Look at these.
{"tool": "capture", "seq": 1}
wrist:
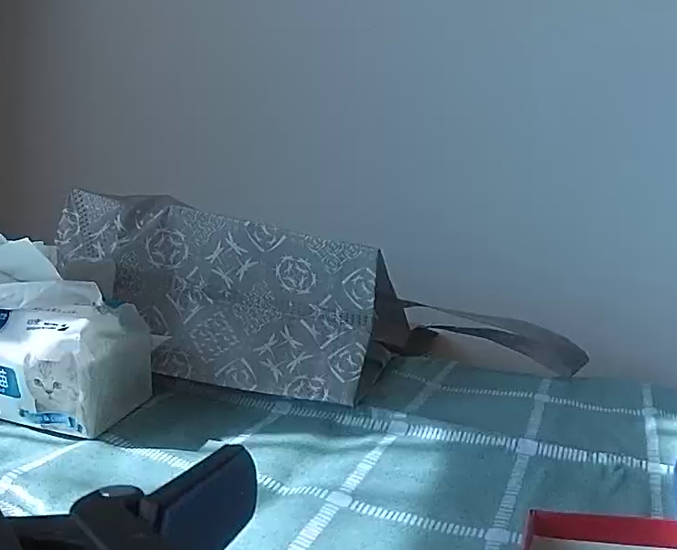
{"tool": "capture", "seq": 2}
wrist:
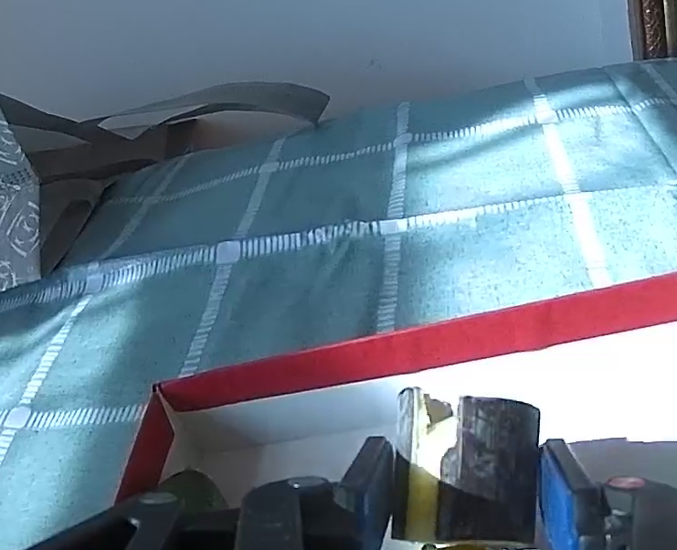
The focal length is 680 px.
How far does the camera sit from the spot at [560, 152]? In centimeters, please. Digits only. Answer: 36.4
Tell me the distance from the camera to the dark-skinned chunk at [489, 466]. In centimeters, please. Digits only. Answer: 12.6
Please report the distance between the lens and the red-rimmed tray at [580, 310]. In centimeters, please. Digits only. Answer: 20.8
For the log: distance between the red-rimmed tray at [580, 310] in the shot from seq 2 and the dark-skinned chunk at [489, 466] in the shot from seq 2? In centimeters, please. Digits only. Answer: 9.9
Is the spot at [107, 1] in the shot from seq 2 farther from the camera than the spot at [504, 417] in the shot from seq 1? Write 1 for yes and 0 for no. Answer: 1
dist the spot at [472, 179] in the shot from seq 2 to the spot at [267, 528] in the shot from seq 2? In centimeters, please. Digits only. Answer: 30.1
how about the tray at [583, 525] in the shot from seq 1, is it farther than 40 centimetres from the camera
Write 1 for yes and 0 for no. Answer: 0
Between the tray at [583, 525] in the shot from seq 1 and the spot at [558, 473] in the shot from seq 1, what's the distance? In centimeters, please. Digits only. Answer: 11.4
